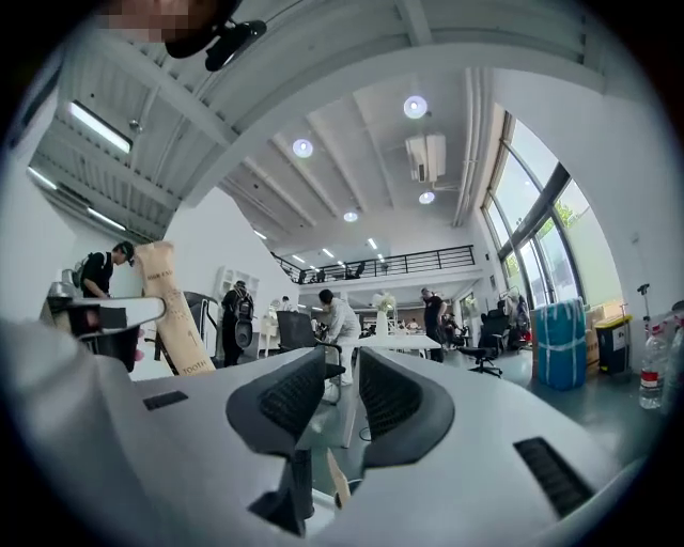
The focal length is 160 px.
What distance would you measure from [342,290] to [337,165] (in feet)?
15.390

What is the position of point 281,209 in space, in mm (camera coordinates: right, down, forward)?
(-2809, -2801, 6911)

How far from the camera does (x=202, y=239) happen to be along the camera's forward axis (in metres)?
2.534

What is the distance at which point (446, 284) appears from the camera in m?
5.464

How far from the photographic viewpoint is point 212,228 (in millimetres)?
2759

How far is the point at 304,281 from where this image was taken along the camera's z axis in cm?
819.0

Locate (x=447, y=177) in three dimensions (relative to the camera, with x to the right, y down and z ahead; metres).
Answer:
(3.529, -3.140, 4.448)

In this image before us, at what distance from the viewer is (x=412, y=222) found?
6.158 metres

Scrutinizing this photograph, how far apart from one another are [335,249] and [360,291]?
2498mm

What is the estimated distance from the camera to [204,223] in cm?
256.0

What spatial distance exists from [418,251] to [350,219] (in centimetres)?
288.6

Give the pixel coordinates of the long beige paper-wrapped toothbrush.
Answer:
(170, 311)

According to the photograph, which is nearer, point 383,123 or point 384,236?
point 383,123

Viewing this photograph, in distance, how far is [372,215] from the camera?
6920 millimetres

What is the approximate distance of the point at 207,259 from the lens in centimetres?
266.8

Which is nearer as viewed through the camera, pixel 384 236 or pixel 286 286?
pixel 286 286

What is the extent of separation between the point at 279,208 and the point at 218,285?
16.703ft

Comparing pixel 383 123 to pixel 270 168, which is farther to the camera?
pixel 270 168
